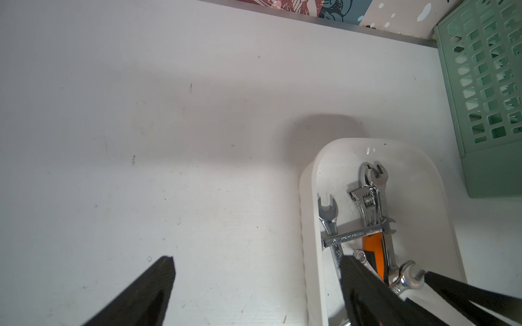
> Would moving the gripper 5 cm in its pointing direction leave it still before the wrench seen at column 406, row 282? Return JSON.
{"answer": true}
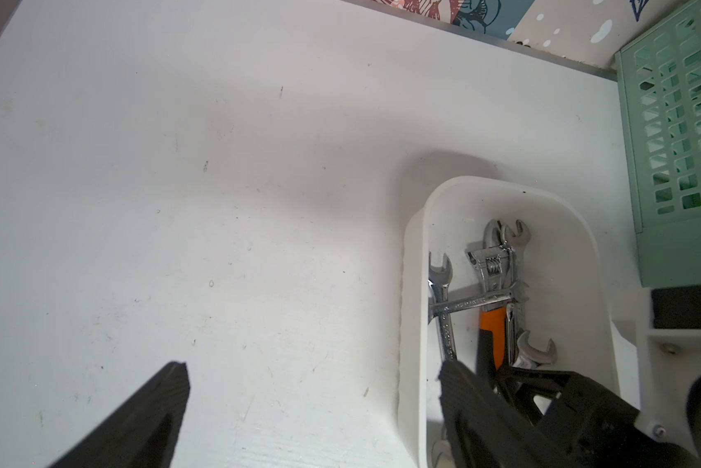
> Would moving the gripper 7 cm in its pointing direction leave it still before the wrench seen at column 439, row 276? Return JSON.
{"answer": true}
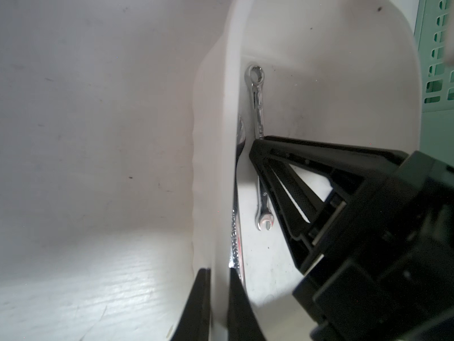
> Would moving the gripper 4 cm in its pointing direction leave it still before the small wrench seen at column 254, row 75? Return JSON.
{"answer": true}
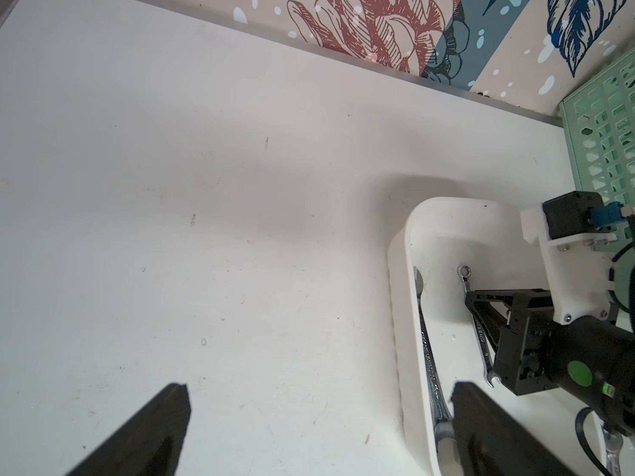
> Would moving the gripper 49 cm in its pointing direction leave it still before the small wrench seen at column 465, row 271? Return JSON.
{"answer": false}
